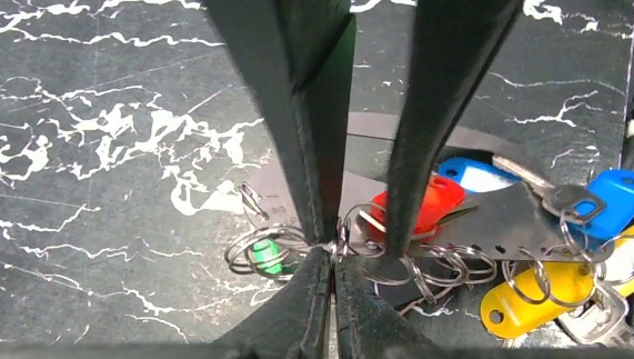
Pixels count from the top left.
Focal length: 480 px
Query: How far away from the viewer does the point at column 378, row 137 sit, in m? Round it. Just the number.
Result: 0.24
Query: I'd like the distance from the camera to the point at column 426, row 26. Measure in m. Round it. Just the number.
Result: 0.08
Query: For this image, determine the depth of the point at column 277, row 46. Measure in m. Round it. Just the number.
Result: 0.09
